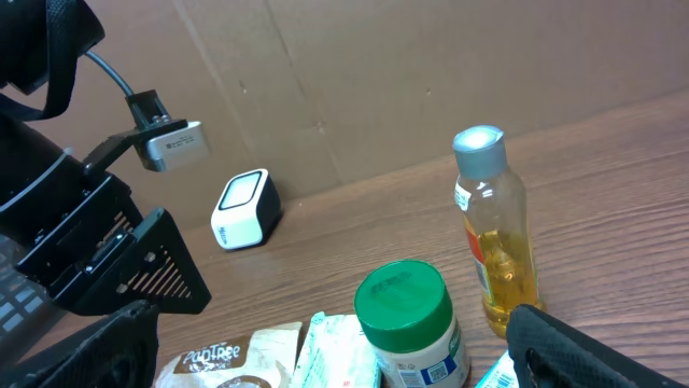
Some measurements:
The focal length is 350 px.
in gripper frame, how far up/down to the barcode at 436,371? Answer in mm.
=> Shift 132 mm down.
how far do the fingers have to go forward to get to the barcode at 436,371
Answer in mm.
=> That'd be 89 mm.
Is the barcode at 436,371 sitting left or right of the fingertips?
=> Right, I think.
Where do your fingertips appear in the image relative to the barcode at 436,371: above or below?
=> The fingertips appear above the barcode at 436,371 in the image.
